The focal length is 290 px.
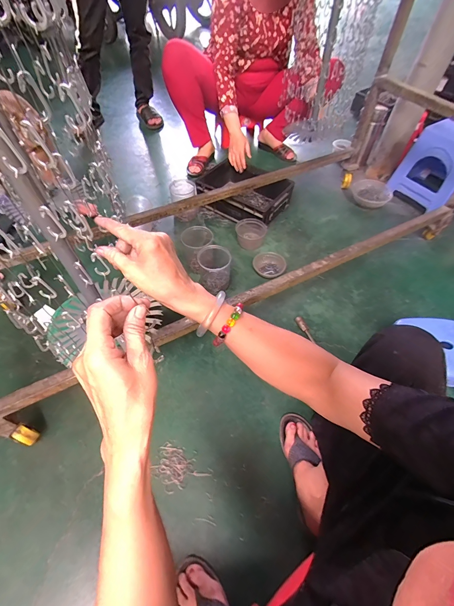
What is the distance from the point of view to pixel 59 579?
1.835 feet

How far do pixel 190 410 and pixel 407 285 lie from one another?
0.849 meters

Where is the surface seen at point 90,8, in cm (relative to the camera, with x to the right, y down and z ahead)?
(-62.0, -133.0, 129.1)

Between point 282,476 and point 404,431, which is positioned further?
point 282,476

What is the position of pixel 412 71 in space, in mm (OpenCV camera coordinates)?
(688, -856, 1055)

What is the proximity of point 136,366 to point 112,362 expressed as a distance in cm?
2.1

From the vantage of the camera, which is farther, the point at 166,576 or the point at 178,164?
the point at 178,164

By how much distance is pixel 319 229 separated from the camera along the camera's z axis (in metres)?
1.194

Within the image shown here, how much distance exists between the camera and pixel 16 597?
1.785ft

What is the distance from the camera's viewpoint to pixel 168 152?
6.642 feet

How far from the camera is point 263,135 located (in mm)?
1475

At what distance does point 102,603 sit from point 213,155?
65.13 inches

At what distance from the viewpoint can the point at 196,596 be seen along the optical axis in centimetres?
51.8

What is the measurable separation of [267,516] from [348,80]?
121.8 centimetres

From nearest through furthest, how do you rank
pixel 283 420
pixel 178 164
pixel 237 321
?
pixel 237 321, pixel 283 420, pixel 178 164

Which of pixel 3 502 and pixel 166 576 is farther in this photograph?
pixel 3 502

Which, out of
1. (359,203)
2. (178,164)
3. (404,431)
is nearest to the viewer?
(404,431)

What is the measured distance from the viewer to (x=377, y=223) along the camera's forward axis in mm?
1261

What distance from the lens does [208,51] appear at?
4.094 ft

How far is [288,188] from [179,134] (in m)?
1.107

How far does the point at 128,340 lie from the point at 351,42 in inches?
39.91

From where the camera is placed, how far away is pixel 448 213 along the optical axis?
1023mm

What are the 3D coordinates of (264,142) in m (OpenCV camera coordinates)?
(0.194, -0.839, 1.488)
